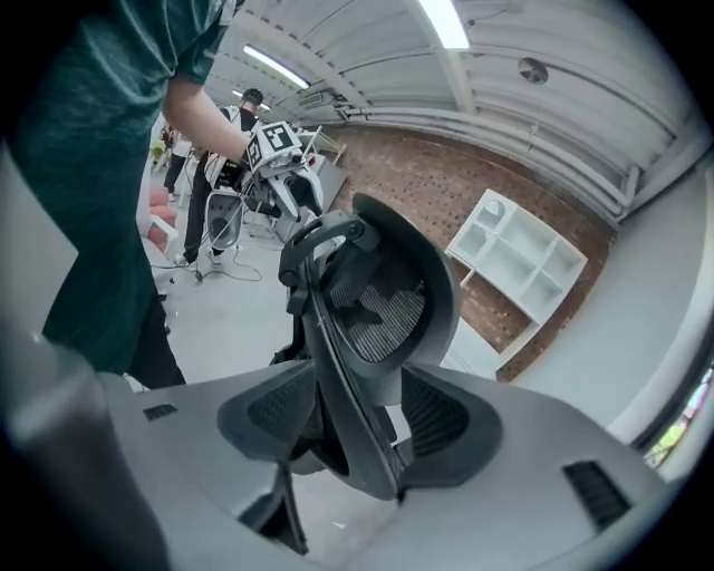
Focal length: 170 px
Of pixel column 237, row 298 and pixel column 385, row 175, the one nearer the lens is pixel column 237, row 298.
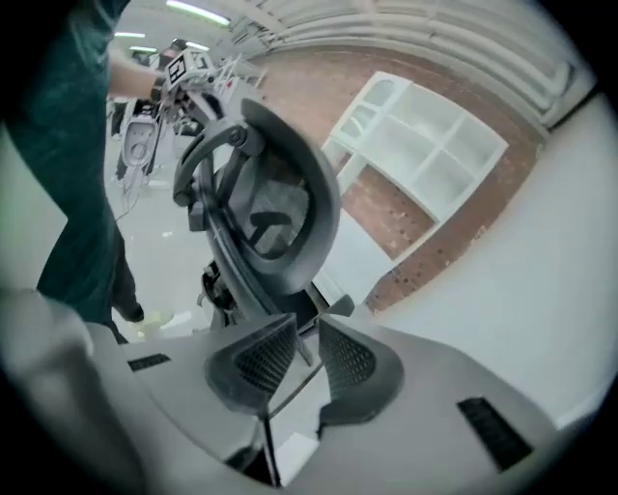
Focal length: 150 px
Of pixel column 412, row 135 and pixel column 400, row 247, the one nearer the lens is pixel column 412, row 135.
